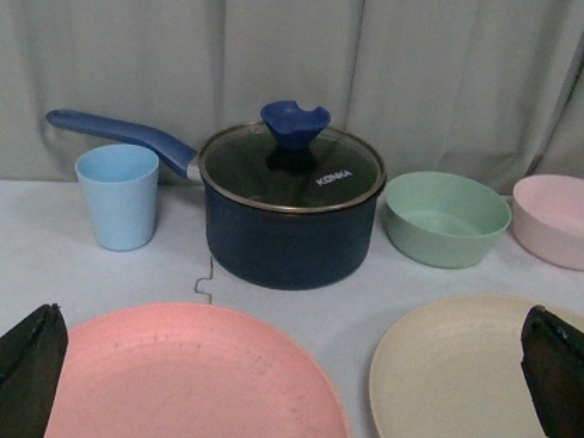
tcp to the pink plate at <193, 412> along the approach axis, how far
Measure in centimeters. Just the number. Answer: 18
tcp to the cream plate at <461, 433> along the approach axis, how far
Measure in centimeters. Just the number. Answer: 17
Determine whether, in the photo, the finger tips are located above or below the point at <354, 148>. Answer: below
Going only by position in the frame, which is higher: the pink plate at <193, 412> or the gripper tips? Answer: the gripper tips
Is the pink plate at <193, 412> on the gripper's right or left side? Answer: left
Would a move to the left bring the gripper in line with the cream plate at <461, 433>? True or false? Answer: false
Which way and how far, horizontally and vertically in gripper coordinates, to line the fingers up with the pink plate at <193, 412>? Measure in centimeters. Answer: left by 4, down by 26
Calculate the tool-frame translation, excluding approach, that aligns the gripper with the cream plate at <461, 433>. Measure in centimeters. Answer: right by 15, down by 26
